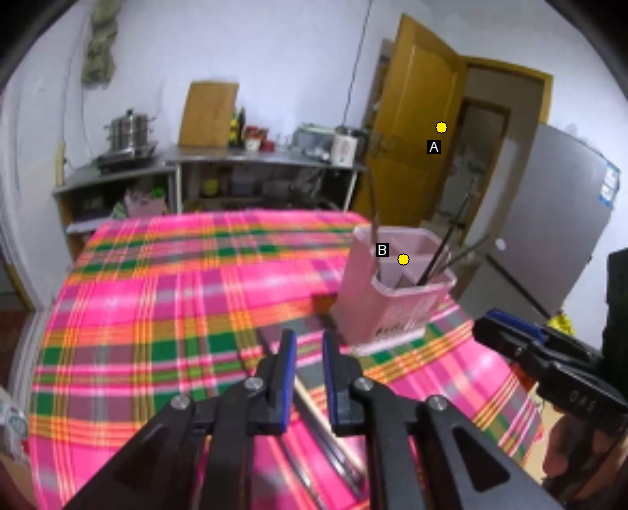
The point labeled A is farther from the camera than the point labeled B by 116.0 centimetres.
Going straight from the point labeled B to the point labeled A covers 188.8 centimetres.
